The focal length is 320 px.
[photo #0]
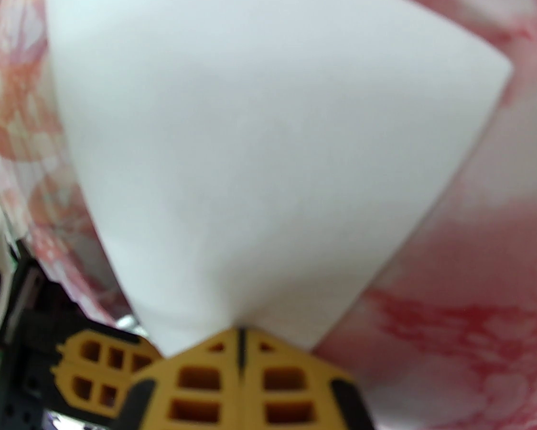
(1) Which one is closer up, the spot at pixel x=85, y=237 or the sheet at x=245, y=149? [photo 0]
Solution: The sheet at x=245, y=149.
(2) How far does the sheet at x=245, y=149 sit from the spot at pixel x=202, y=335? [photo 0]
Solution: Approximately 7.1 centimeters.
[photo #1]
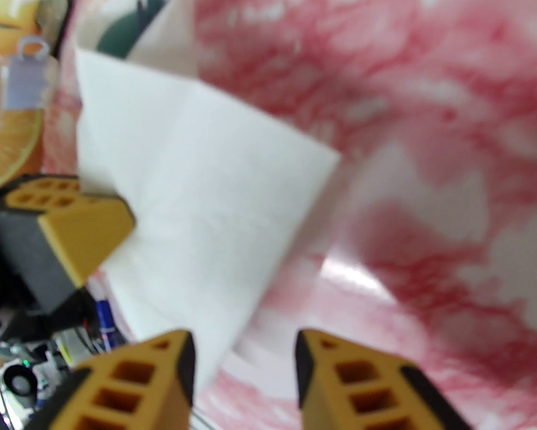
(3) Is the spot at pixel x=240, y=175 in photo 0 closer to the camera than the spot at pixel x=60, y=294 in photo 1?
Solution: Yes.
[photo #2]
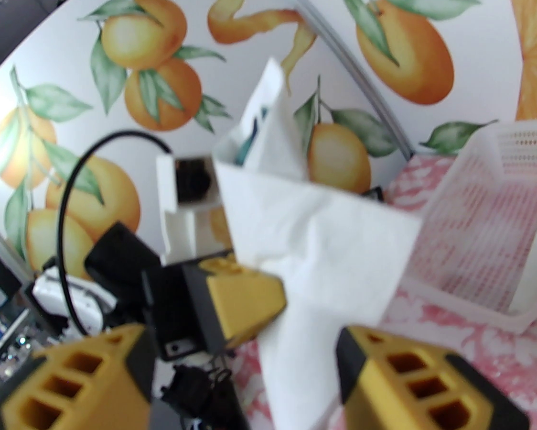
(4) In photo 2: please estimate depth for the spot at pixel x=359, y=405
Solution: Approximately 7.2 centimeters.
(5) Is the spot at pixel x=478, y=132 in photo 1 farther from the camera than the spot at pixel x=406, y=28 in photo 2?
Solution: No.
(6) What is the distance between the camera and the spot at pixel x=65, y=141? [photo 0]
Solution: Approximately 12.7 centimeters.
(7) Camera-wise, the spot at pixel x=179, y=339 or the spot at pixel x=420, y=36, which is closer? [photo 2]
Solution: The spot at pixel x=179, y=339.
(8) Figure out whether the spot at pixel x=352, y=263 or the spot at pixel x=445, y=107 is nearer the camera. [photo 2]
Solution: The spot at pixel x=352, y=263.
